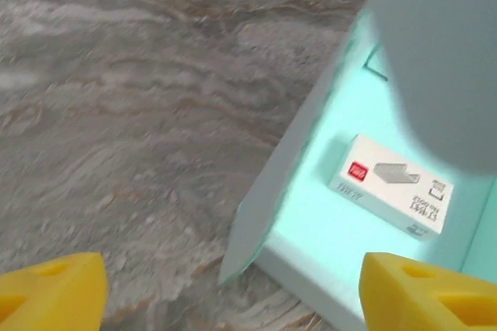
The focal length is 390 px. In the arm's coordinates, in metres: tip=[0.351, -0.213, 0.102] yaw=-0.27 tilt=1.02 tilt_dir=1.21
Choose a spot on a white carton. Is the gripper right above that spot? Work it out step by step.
White carton: at (392, 184)
Where the gripper would land: (205, 319)
Error right in the image ≈ 0.089 m
Error up in the image ≈ 0.060 m
Image right, in the arm's axes = (cos(yaw), sin(yaw)) = (cos(-0.27), sin(-0.27)) = (0.964, -0.267)
Image up, in the arm's axes = (-sin(yaw), cos(yaw)) = (0.267, 0.964)
Move = error right × image right + error up × image up = 0.089 × (0.964, -0.267) + 0.060 × (0.267, 0.964) = (0.102, 0.034) m
New position = tip + move = (0.351, -0.213) + (0.102, 0.034) = (0.453, -0.179) m
Length of the move = √(0.102² + 0.034²) = 0.108 m
Lined up (within 0.02 m)? 0.108 ≥ 0.02, so no
